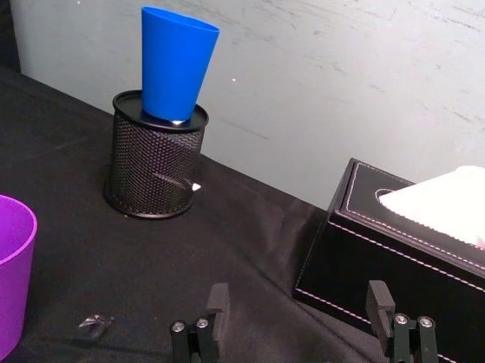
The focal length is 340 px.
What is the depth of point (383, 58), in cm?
58.8
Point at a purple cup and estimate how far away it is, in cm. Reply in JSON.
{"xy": [16, 222], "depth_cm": 18.4}
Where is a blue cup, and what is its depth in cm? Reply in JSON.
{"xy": [179, 42], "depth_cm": 26.0}
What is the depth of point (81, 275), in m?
0.252
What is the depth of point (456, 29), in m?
0.535
